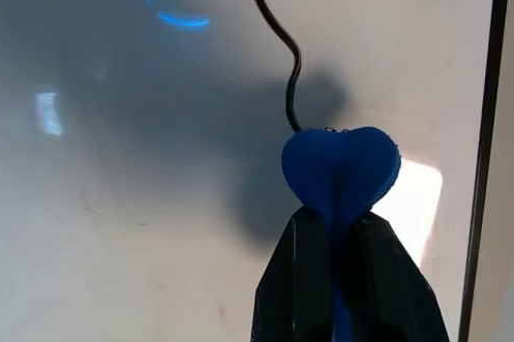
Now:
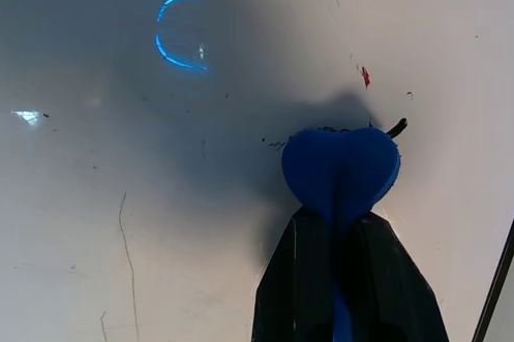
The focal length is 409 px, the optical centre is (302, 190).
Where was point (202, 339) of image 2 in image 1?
[192, 206]
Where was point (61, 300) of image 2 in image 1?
[42, 183]
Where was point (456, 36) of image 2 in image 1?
out of view
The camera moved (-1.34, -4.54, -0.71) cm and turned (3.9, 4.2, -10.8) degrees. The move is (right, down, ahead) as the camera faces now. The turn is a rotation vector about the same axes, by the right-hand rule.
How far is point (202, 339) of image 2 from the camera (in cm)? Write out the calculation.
Same point in image 1: (192, 206)
Lens distortion: small
Without the rotation = (192, 206) rotated by (-3.9, -4.2, 10.8) degrees = (155, 210)
Shift in y = 210 − 339 = -129 px
Pixels from centre = 210 − 190 = 20 px
Depth = (focal length × move down − pixels from centre × move ahead) ÷ shift = (409 × (-4.54) − 20 × (-0.71)) ÷ (-129) = (-1856.86 − (-14.2)) ÷ (-129) = -1842.66 ÷ (-129) = 14.3 cm
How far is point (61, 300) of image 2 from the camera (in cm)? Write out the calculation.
Same point in image 1: (42, 183)
Lens distortion: small
Without the rotation = (42, 183) rotated by (-3.9, -4.2, 10.8) degrees = (2, 157)
Shift in y = 157 − 300 = -143 px
Pixels from centre = 157 − 190 = -33 px
Depth = (focal length × move down − pixels from centre × move ahead) ÷ shift = (409 × (-4.54) − (-33) × (-0.71)) ÷ (-143) = (-1856.86 − 23.43) ÷ (-143) = -1880.29 ÷ (-143) = 13.1 cm
